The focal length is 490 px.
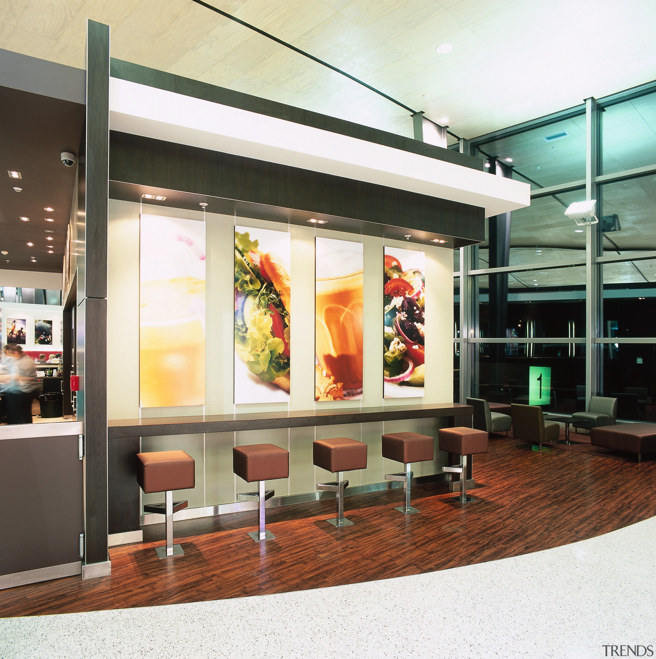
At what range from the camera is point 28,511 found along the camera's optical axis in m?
3.11

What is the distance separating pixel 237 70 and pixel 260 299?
3953 millimetres

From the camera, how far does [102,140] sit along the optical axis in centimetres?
324

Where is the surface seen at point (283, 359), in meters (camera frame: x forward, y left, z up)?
(4.94, 0.45, -0.31)

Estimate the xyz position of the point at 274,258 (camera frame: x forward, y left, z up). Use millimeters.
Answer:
(4941, 546, 719)

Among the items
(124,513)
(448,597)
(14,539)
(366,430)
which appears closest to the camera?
(448,597)

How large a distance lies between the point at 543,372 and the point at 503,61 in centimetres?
549

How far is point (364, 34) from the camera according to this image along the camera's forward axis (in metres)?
6.08

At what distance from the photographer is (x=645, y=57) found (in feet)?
22.7

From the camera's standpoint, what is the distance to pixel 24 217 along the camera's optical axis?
20.5ft

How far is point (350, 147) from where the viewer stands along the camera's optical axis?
14.9 ft

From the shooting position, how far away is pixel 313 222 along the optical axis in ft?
16.5

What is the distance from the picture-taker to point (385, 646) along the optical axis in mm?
1361

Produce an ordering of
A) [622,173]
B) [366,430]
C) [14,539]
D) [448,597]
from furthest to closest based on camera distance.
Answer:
[622,173], [366,430], [14,539], [448,597]

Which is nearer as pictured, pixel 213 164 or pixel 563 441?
pixel 213 164

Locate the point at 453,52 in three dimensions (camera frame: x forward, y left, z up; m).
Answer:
(6.58, -1.71, 3.75)

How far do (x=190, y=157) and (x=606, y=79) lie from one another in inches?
273

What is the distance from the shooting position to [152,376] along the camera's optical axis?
4293 mm

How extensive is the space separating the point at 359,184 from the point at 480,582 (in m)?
4.01

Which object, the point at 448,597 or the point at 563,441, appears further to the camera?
the point at 563,441

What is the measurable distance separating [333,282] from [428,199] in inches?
57.0

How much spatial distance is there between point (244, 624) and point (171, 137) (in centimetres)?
356

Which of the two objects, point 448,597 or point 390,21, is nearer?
point 448,597
